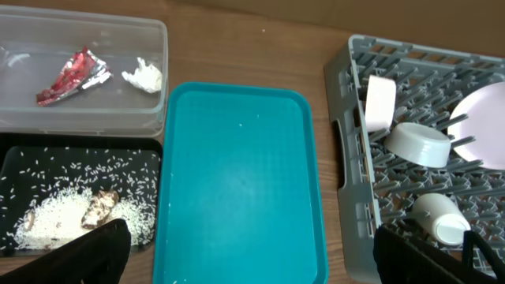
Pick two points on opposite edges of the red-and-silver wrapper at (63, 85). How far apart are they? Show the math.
True size ≈ 13.6 cm
Opposite edges: (38, 104), (100, 60)
Size in the image = √((100 − 38)² + (104 − 60)²) = 76 px
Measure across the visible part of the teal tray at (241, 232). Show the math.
True size ≈ 30.1 cm
Opposite edges: (161, 183), (318, 183)
Size in the image = 318 − 161 = 157 px
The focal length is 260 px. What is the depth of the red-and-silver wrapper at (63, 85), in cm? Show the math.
Depth = focal length × true size / size in the image = 260 × 13.6 / 76 = 46.5 cm
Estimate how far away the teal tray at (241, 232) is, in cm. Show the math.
Depth = focal length × true size / size in the image = 260 × 30.1 / 157 = 49.8 cm
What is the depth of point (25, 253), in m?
0.39
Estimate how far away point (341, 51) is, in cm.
57.1
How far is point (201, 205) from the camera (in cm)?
46.8
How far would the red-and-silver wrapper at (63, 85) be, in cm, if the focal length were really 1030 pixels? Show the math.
Depth = focal length × true size / size in the image = 1030 × 13.6 / 76 = 184.3 cm
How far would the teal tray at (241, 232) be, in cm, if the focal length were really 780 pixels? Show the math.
Depth = focal length × true size / size in the image = 780 × 30.1 / 157 = 149.5 cm
